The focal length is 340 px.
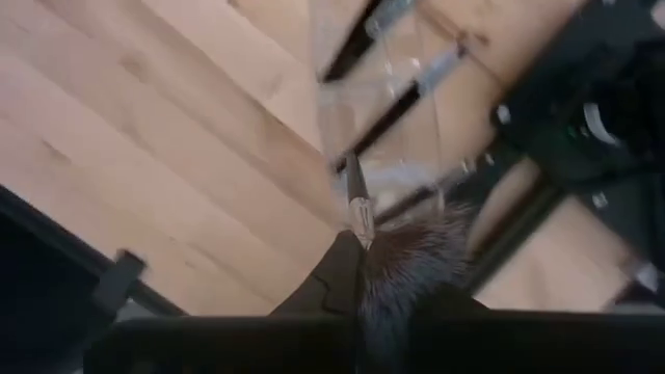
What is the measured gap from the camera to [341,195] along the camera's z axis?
295mm

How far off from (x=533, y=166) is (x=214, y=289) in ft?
0.999

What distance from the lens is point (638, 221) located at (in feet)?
0.897

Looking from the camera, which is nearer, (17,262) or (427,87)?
(427,87)

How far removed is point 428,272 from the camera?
7.6cm

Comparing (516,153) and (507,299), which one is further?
(507,299)

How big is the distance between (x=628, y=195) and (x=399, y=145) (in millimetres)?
186

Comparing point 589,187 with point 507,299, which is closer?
point 589,187

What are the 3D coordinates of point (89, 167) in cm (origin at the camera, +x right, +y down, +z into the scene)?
(-20.9, -1.8, 29.1)

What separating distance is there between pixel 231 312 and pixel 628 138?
335mm

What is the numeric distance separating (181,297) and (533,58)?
1.220 feet

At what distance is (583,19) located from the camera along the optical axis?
0.243 m

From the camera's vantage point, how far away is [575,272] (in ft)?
0.999

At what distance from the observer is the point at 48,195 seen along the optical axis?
0.972 ft

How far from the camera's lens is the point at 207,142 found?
28.6 centimetres

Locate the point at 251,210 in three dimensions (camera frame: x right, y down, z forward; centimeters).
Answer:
(-6.9, 1.9, 29.8)

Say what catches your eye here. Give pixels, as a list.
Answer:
- metal ferrule (363, 220)
- thin handle (353, 179)

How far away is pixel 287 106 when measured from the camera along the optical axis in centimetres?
28.0
